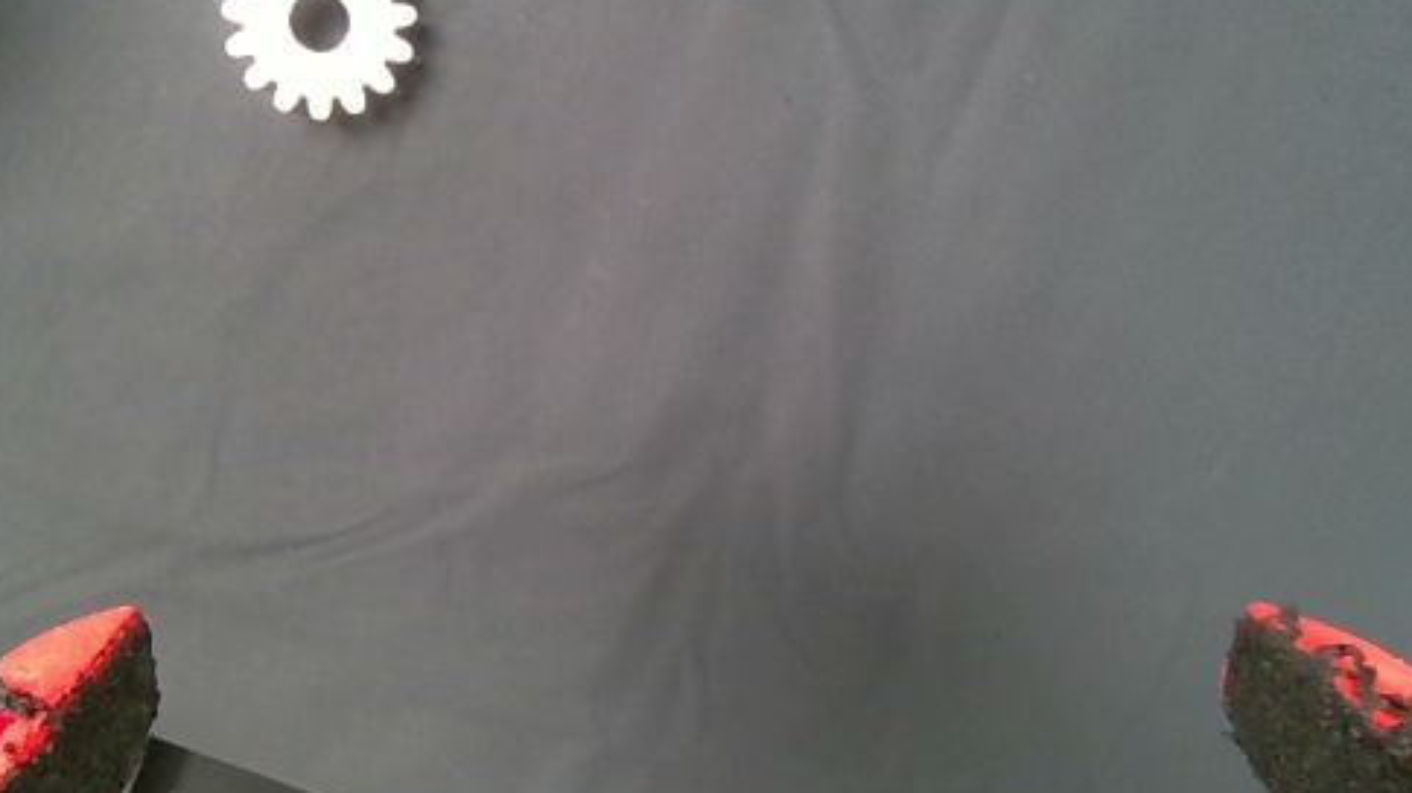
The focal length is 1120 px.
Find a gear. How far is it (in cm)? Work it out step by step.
Pixel: (316, 16)
Opposite edges: (231, 20), (415, 20)
Size in the image = 415 - 231 = 184 px
Real size: about 5.1 cm
Distance = focal length * real size / size in the image = 1120 * 5.1 / 184 = 31.0 cm
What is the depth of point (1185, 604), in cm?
38.8
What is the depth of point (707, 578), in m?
0.373
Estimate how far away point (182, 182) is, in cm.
33.5
